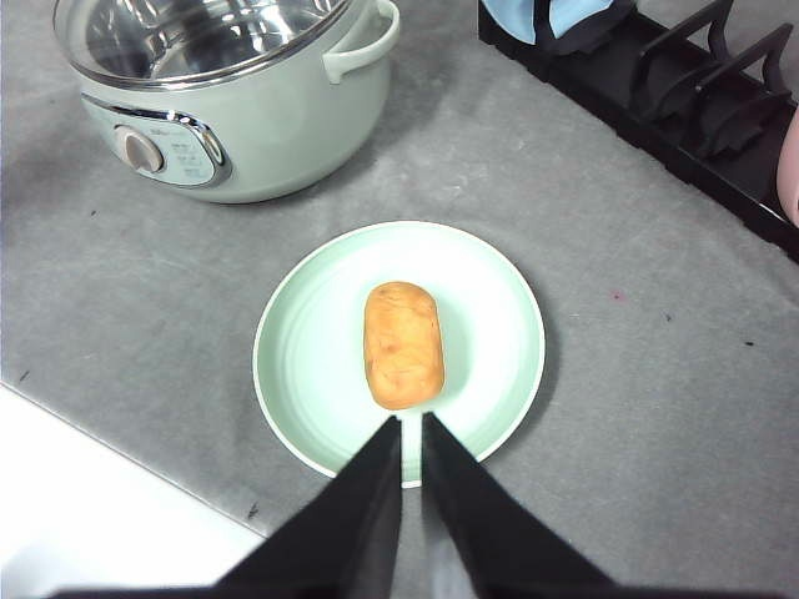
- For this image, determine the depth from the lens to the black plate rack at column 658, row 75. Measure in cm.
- ~49.2 cm
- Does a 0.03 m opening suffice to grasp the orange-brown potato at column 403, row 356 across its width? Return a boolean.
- false
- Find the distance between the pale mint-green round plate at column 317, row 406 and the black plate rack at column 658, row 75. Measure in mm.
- ~400 mm
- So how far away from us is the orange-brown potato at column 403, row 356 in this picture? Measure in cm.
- ~34.5 cm
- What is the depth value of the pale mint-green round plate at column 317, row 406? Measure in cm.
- ~38.7 cm
